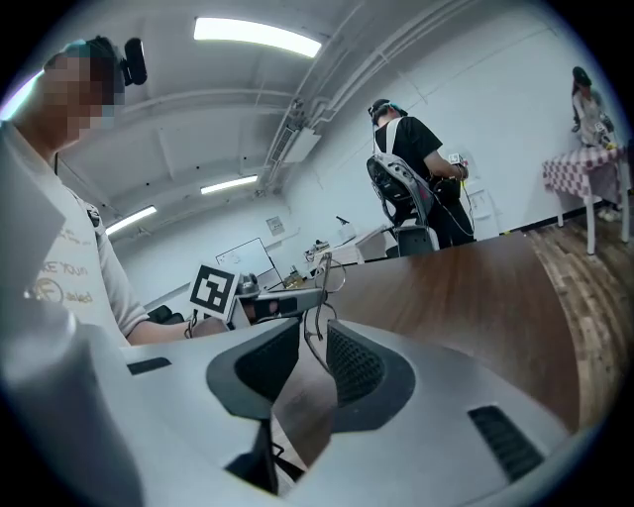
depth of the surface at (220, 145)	7.4 ft.
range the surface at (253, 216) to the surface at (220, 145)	7.2 ft.
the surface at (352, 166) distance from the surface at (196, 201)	12.2 ft.
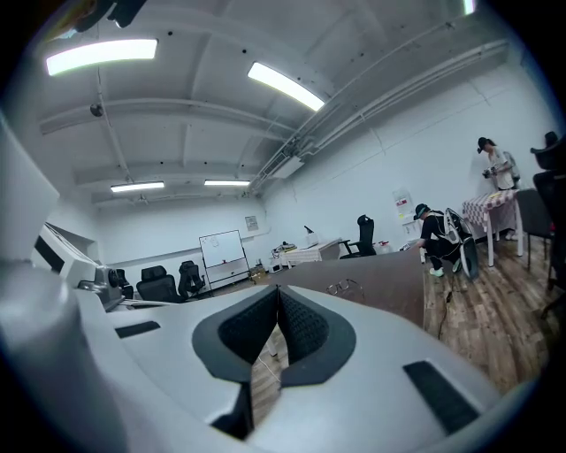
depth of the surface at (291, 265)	10.6 ft.
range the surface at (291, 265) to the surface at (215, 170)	10.5 ft.
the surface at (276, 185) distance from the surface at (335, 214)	8.0 ft.
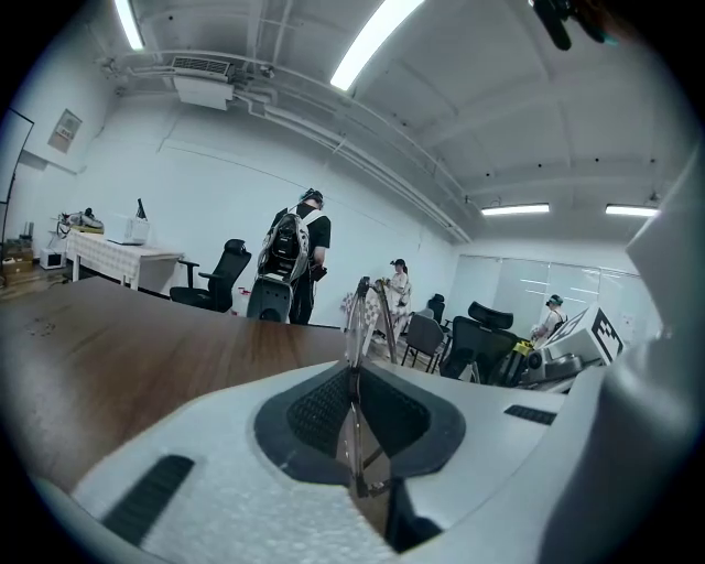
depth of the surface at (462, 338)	3.9 ft.
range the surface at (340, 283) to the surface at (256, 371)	7.8 ft.
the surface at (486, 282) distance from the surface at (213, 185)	17.3 ft.
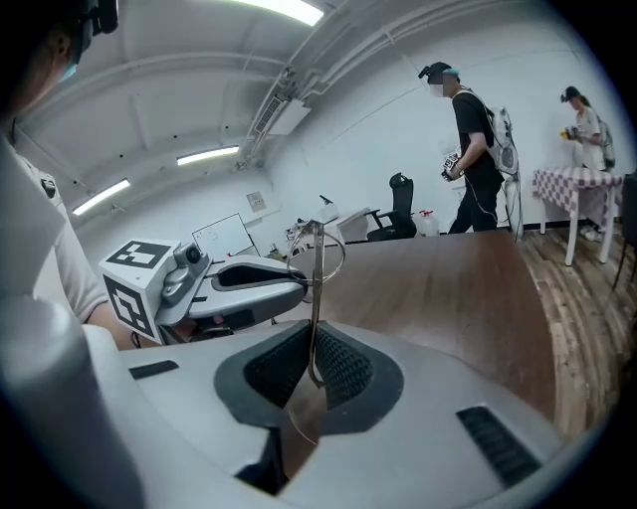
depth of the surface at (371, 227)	8.4 ft.
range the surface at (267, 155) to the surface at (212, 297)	15.7 ft.
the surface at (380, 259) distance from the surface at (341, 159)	8.3 ft.
